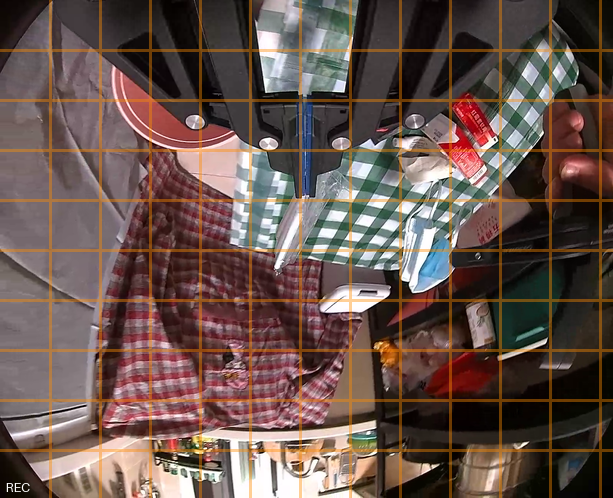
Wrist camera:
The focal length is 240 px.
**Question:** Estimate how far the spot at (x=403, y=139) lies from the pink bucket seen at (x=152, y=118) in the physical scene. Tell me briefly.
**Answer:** It's about 15.5 inches.

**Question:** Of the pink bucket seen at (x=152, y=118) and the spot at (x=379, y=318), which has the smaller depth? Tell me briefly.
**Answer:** That's the pink bucket seen at (x=152, y=118).

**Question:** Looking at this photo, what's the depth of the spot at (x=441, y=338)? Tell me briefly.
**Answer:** It's roughly 23.5 inches from the lens.

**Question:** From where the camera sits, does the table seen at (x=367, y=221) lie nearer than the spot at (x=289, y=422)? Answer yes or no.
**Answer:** Yes.

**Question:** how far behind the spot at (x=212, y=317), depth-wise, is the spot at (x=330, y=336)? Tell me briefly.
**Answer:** Close to 8.5 inches.

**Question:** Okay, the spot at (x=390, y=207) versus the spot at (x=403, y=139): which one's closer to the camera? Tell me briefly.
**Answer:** Pretty sure it's the spot at (x=403, y=139).

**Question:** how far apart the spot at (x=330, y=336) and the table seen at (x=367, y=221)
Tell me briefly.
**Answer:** About 20.8 inches, straight-line.

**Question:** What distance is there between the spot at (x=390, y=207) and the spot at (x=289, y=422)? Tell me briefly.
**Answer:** Just about 29.1 inches.

